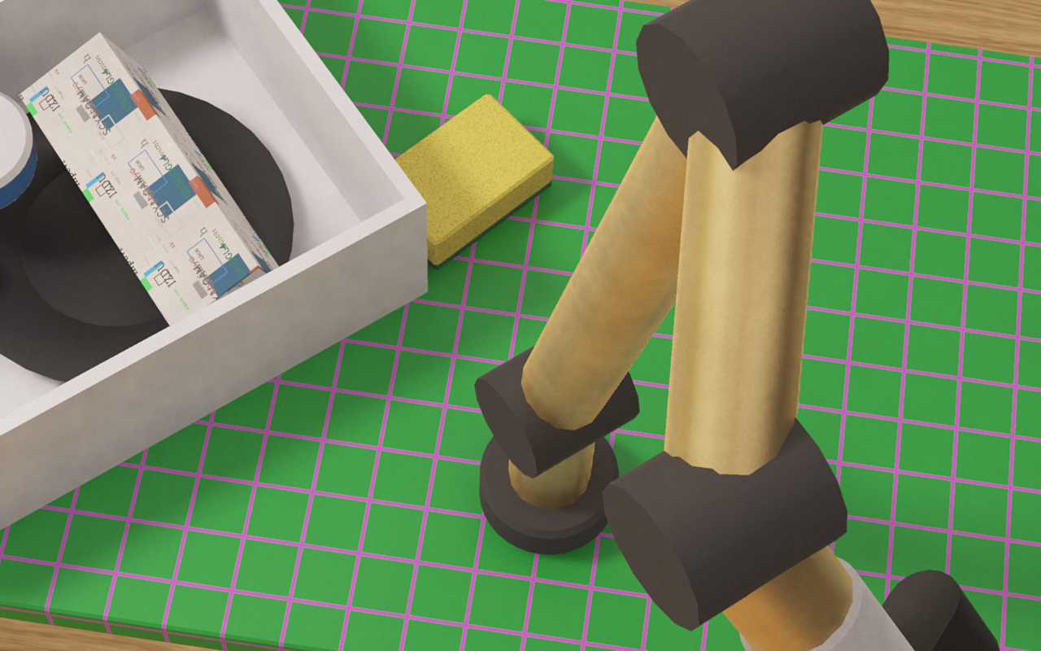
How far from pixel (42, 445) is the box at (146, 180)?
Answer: 0.19m
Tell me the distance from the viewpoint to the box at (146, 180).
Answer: 1.52m
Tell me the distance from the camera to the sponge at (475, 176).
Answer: 1.61m
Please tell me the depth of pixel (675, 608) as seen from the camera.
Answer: 0.96m
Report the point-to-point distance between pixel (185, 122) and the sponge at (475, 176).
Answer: 0.22m
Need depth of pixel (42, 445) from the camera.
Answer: 1.46m
